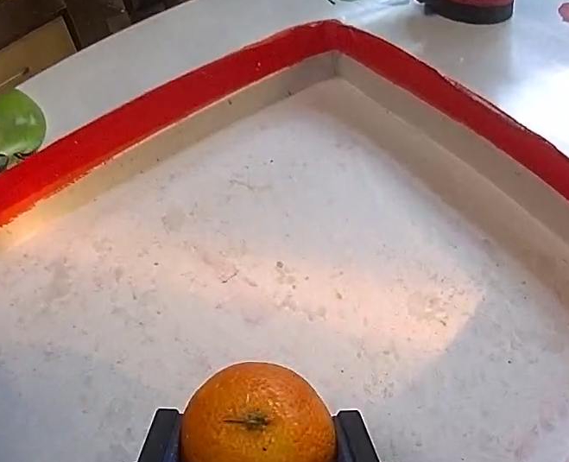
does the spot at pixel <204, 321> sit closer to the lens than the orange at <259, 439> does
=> no
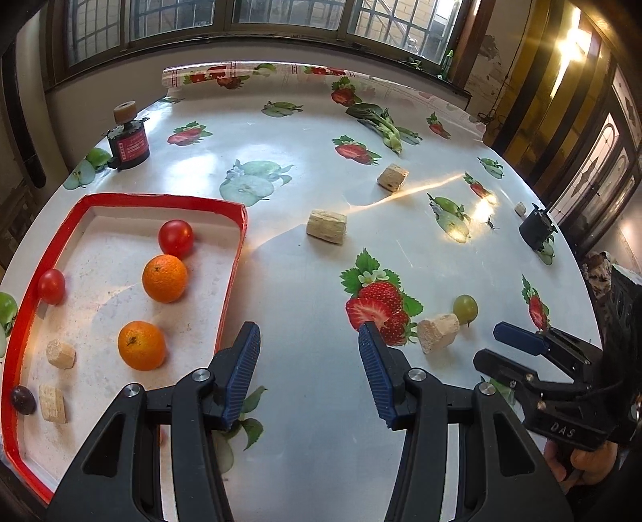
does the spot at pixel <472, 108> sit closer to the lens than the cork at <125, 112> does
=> no
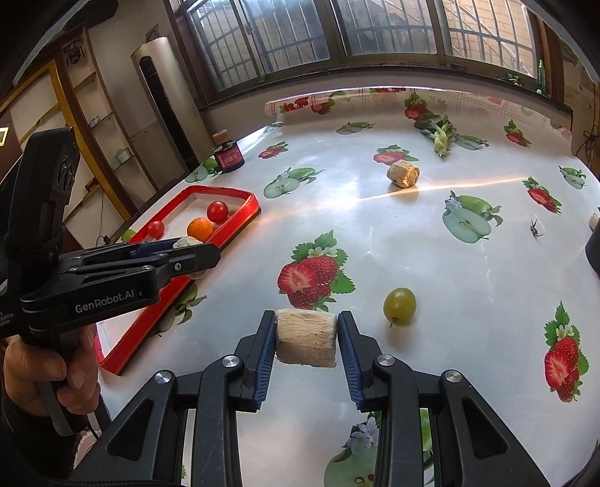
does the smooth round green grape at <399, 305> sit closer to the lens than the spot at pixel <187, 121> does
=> yes
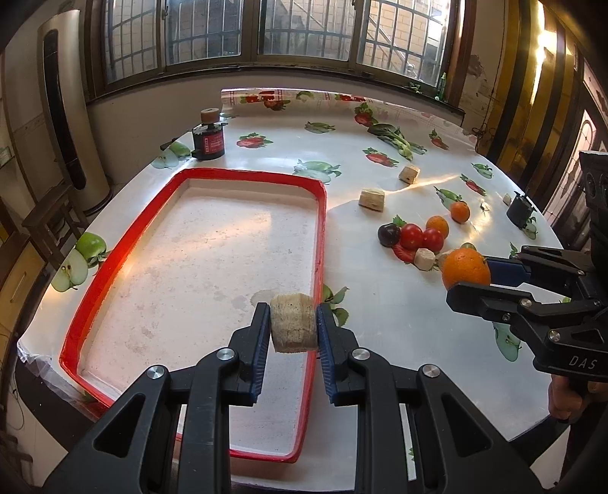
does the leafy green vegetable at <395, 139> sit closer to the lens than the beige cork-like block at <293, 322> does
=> no
